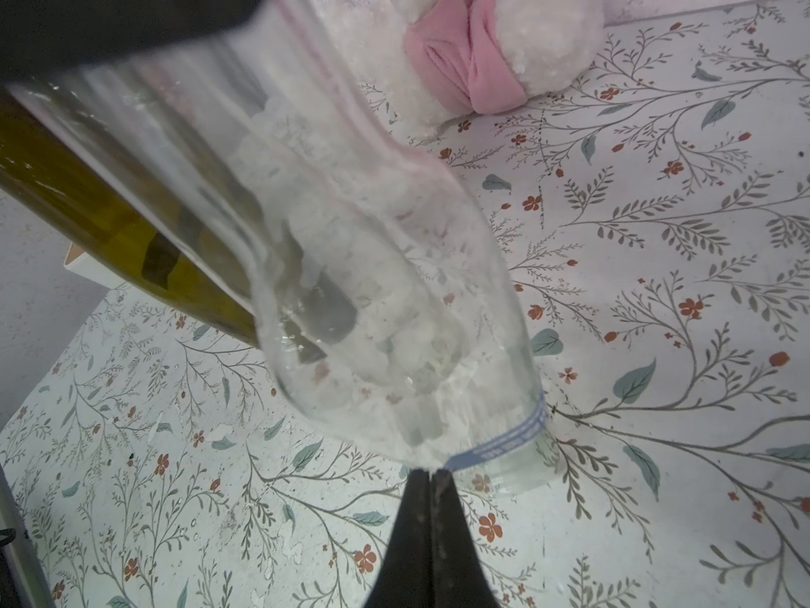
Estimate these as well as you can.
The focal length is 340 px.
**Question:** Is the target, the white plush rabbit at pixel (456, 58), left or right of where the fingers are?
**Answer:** Right.

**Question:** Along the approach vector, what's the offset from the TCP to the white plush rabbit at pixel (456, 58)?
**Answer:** 29.9 cm.

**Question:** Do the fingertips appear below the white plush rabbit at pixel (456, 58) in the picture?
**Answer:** Yes.

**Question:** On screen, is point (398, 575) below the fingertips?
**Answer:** Yes.

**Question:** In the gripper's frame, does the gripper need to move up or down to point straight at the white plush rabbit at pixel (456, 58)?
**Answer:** Up.

